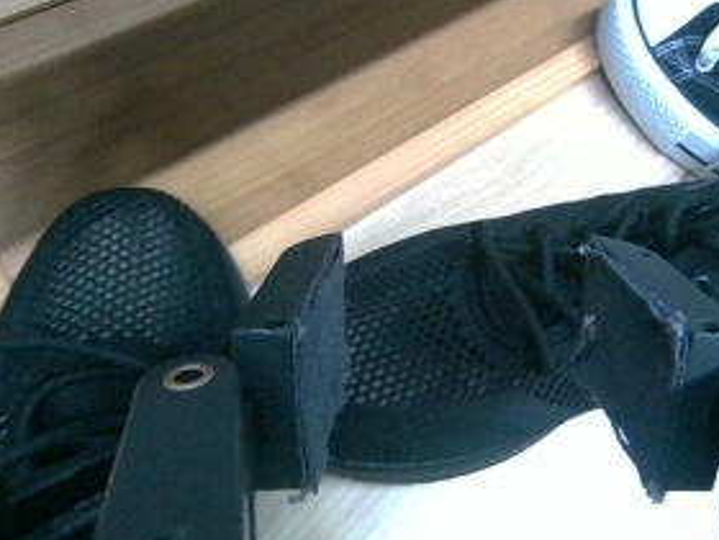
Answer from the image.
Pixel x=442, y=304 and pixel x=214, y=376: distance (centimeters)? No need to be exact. ~13 cm
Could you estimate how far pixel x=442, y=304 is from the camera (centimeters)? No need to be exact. ~20 cm
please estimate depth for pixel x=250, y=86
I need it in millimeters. ~309 mm
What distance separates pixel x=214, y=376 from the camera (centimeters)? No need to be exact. ~7 cm
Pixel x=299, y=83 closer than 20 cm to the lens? no
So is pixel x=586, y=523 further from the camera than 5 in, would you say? yes
